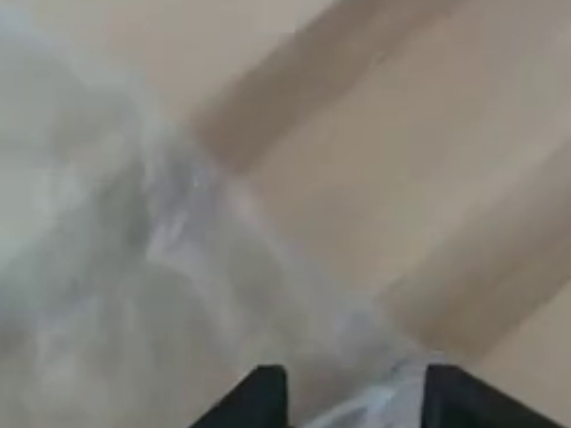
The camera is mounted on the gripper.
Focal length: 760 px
Seen from the camera, the spot at [445, 373] lies at a depth of 0.100 metres.
The z-distance from the camera to the spot at [216, 323] is 0.123 metres.
In this image, the depth of the spot at [62, 366] is roughly 0.119 metres.
